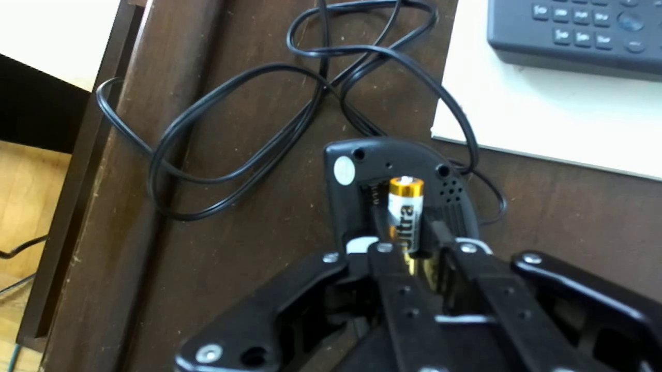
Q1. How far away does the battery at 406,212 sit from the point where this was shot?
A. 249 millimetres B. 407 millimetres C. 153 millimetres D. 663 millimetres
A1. C

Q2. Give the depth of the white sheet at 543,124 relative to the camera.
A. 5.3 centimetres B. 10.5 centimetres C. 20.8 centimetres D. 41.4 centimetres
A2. C

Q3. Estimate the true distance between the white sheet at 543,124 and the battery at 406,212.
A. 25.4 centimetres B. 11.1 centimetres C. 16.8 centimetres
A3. B

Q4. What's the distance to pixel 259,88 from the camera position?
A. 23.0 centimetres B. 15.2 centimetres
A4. A

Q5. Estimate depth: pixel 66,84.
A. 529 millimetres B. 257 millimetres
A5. A

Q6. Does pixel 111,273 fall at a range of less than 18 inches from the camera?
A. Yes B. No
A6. A

